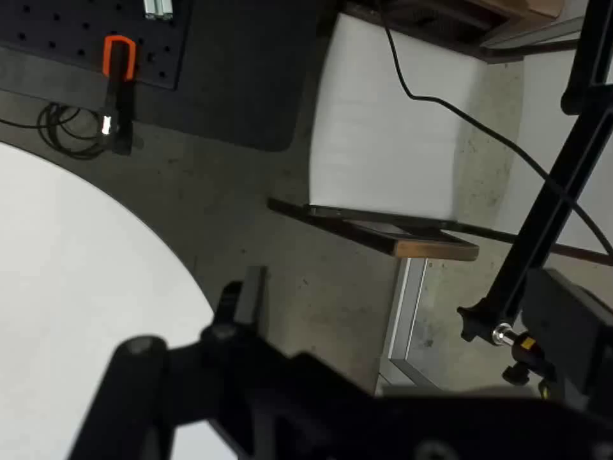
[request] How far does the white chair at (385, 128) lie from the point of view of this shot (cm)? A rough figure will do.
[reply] 105 cm.
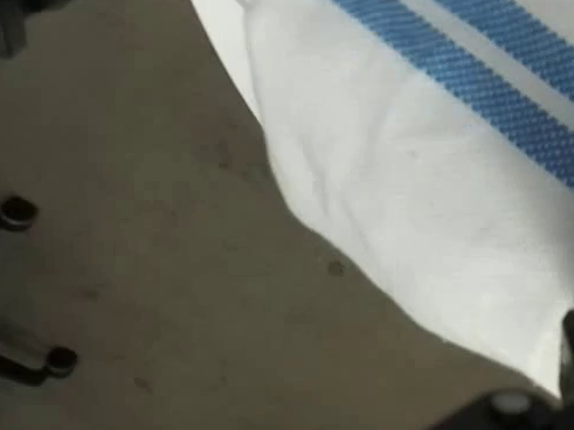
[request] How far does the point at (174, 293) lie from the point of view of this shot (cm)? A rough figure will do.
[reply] 172 cm.
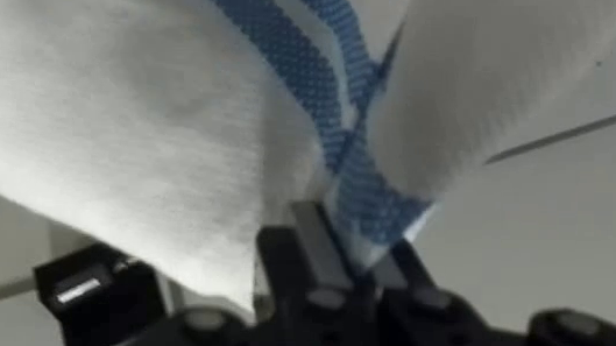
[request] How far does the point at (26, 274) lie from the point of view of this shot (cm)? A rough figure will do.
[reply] 159 cm.
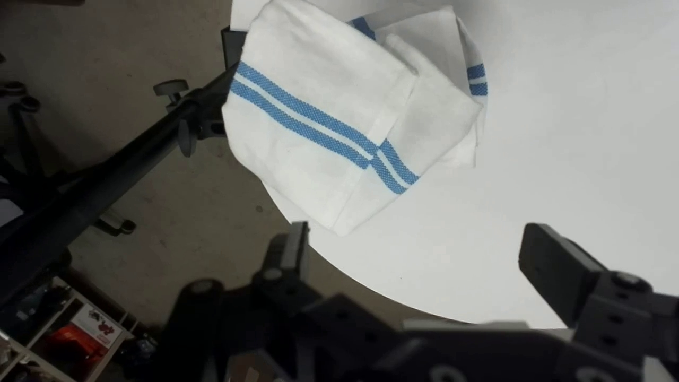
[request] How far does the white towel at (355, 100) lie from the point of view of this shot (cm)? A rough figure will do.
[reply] 28 cm.
